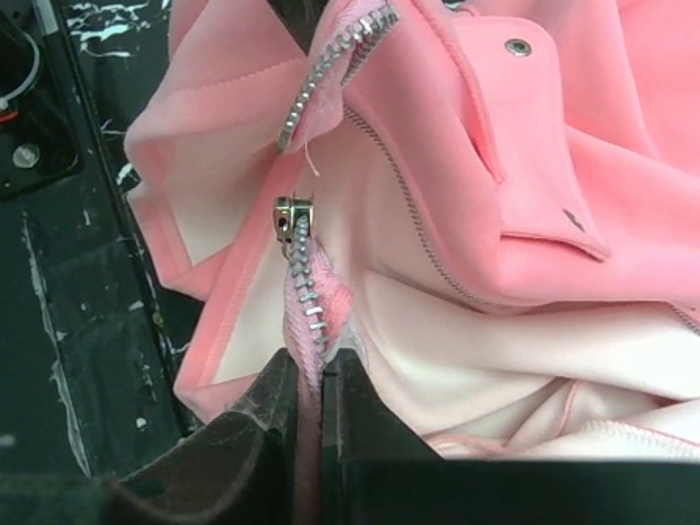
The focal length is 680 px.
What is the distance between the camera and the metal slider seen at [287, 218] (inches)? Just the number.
5.6
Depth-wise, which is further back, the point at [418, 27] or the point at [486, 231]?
point at [486, 231]
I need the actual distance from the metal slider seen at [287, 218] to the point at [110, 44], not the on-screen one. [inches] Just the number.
17.5
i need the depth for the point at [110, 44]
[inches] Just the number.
20.6
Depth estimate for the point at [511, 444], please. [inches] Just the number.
14.5
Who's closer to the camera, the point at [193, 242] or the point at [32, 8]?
point at [193, 242]
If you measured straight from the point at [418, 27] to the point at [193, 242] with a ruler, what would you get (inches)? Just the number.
10.6
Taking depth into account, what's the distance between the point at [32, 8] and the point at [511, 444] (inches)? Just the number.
19.2
